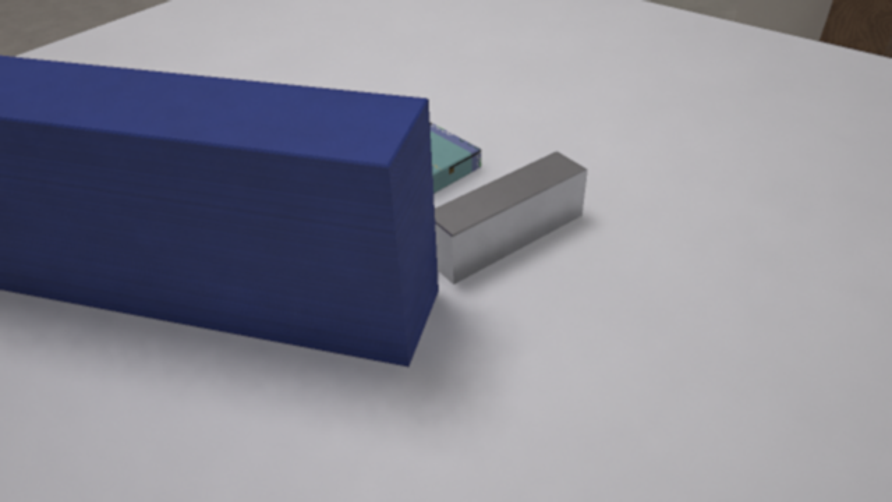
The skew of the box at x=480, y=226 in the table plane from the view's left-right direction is 37°.
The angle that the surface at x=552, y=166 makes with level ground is 0°.
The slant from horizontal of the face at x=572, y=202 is 90°.
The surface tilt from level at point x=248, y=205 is 90°.
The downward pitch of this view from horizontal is 40°.
